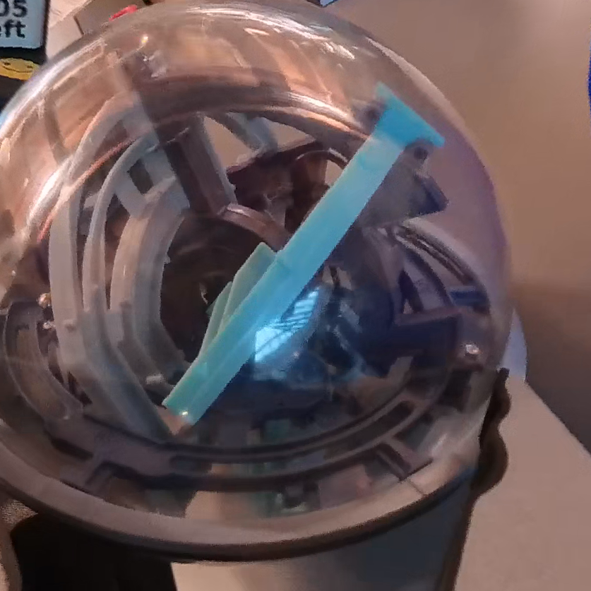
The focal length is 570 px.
Camera distance of the maze ball at (230, 259)? Answer in centimeters. Digits only.
11.8
Is the surface at (260, 373) at less than 20 cm from the camera?
Yep.
Depth order question: does the surface at (478, 385) come after the surface at (559, 83) going away from the camera?
Nope.
What's the camera depth reading for the surface at (342, 289)? Answer in centimeters. Digits only.
11.9
the camera and the surface at (95, 426) less than 20 cm apart?
Yep.
What distance is the surface at (86, 515) from the camera at? Answer in centimeters. Digits only.
10.8
How far is the surface at (148, 438) from me, looking through this camera? Answer in centimeters. Digits only.
11.0
